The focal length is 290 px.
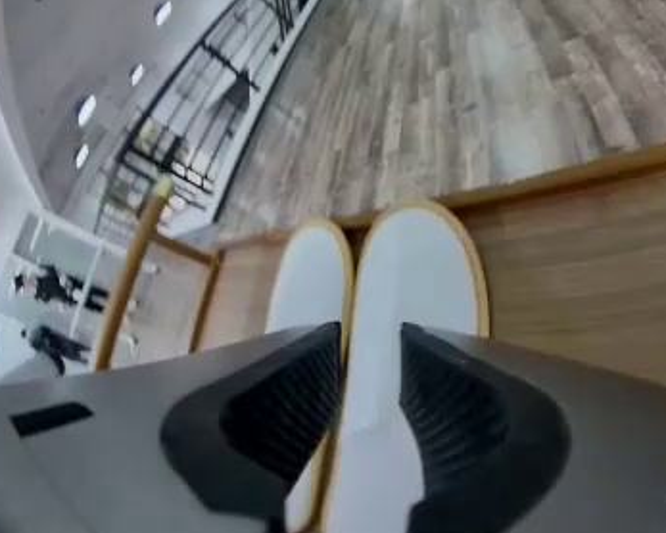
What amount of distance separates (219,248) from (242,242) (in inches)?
2.95

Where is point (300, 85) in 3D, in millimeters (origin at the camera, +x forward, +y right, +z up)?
(2394, -352, 1685)

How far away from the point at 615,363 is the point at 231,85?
380.2 centimetres

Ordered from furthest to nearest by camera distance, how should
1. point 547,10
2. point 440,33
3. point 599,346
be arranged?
point 440,33
point 547,10
point 599,346

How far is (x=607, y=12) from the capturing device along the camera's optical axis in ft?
1.796

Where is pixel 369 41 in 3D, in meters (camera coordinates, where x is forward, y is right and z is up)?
(1.773, 0.248, 1.709)

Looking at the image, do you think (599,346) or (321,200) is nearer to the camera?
(599,346)

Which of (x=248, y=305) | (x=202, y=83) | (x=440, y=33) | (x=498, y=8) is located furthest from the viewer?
(x=202, y=83)

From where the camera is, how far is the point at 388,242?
0.214m

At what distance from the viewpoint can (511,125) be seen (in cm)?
82.7

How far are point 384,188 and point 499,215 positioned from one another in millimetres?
1085

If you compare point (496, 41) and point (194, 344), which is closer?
point (194, 344)

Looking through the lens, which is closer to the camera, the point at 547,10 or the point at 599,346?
the point at 599,346

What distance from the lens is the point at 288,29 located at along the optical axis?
339.7 centimetres

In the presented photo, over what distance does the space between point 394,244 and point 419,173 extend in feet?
3.267

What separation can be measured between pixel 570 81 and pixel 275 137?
219.7 cm

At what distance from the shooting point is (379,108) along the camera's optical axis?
141.6cm

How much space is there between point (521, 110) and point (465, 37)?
2.200 feet

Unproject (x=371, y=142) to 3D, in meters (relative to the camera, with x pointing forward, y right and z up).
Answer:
(1.371, 0.189, 0.622)

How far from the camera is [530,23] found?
809 mm

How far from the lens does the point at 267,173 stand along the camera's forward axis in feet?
7.123

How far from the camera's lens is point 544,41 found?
0.757 metres

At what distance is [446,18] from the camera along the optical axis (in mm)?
1223
